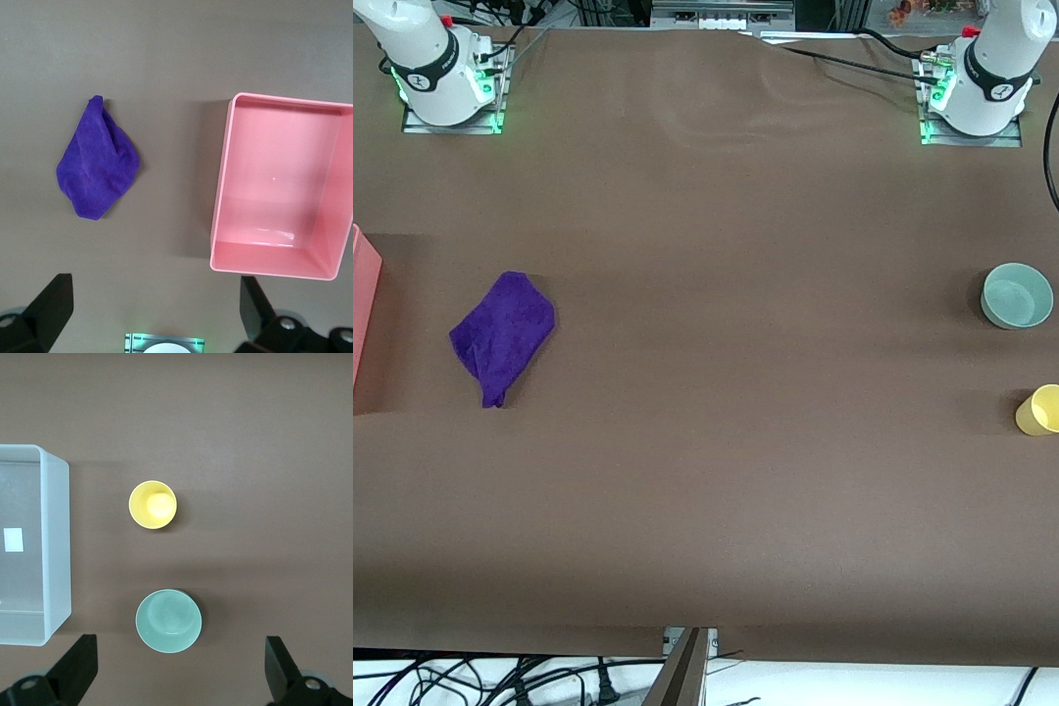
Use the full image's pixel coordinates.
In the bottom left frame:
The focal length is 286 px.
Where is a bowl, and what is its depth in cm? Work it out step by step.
Pixel: (168, 621)
Opposite edges: (135, 621), (201, 621)
Size in pixels = 201 - 135 = 66 px
Actual size ≈ 12.4 cm
Distance = focal length · actual size / size in pixels = 286 · 12.4 / 66 = 53.7 cm
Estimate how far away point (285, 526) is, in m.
0.537
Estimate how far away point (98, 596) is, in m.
0.558
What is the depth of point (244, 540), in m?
0.541
